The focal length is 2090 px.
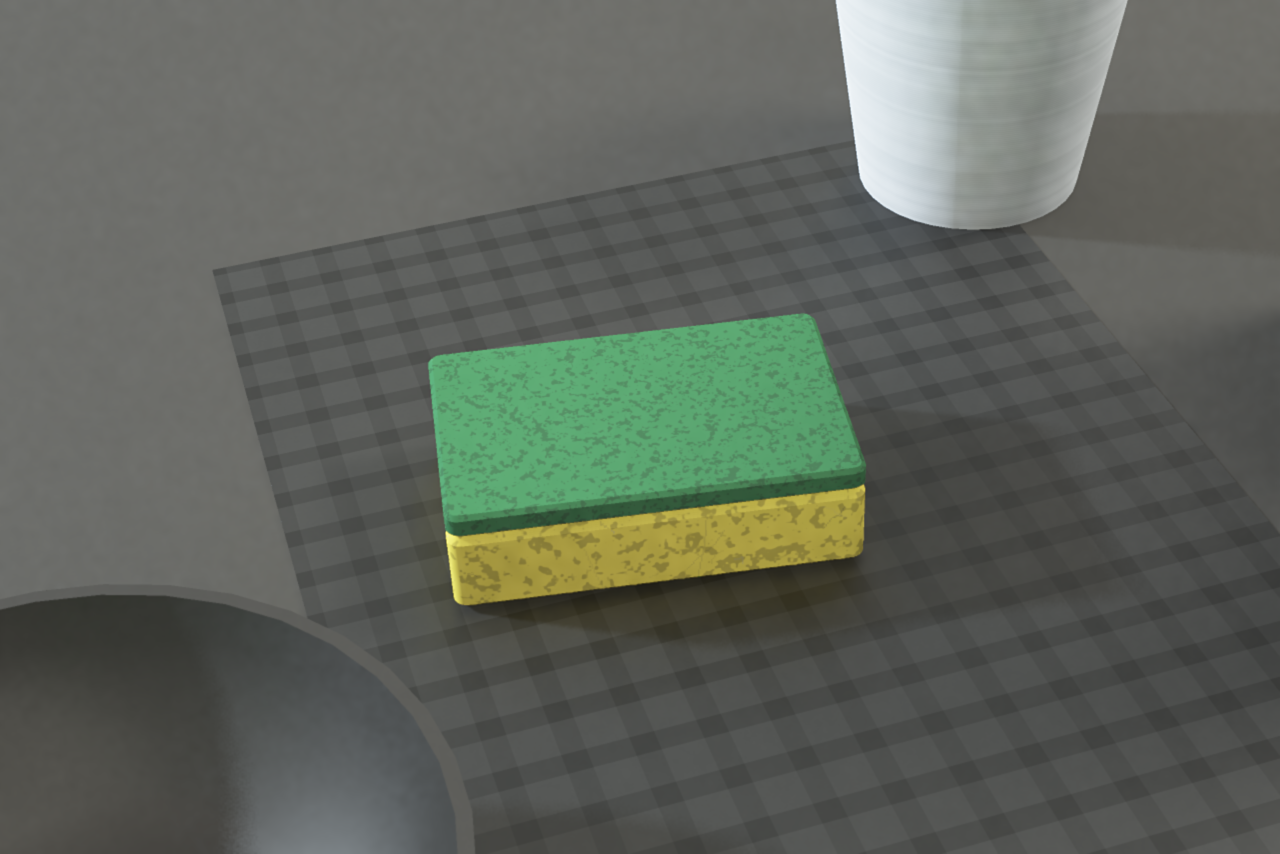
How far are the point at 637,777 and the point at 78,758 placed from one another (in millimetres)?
111

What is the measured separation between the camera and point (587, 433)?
467 millimetres

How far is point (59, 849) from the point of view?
1.338ft

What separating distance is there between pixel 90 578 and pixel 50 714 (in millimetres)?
68

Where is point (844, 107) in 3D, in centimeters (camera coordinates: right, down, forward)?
(6.1, -9.6, 62.7)

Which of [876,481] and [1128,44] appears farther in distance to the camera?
[1128,44]

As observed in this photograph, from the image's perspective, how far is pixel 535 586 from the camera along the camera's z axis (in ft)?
1.51

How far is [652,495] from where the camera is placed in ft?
1.48

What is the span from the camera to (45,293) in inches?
22.31

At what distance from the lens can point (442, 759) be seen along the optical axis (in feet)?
1.22

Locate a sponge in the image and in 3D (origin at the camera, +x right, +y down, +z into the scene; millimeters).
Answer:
(644, 458), at (1, 7, 459)

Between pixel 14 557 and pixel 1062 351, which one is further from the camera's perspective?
pixel 1062 351

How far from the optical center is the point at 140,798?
411mm

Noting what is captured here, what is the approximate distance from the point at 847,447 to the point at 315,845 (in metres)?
0.14

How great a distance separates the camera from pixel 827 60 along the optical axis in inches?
25.56

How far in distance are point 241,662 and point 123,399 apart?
0.14 metres

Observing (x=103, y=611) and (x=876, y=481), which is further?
(x=876, y=481)

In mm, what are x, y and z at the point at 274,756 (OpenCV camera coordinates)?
(-71, 64, 406)
